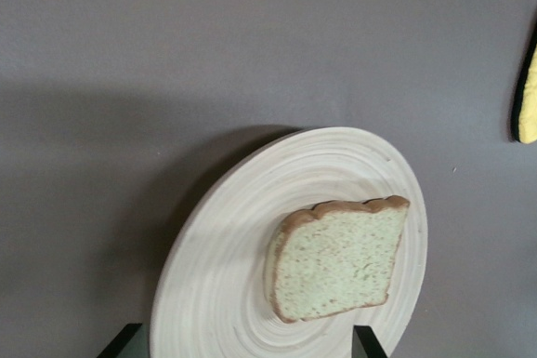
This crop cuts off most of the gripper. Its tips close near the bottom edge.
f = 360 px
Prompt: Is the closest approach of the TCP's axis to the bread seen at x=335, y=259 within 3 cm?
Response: No

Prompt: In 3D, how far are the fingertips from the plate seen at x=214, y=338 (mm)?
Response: 144 mm

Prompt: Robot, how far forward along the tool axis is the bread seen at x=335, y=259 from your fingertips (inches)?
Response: 6.9 in

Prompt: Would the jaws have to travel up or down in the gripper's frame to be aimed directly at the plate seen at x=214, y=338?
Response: Down

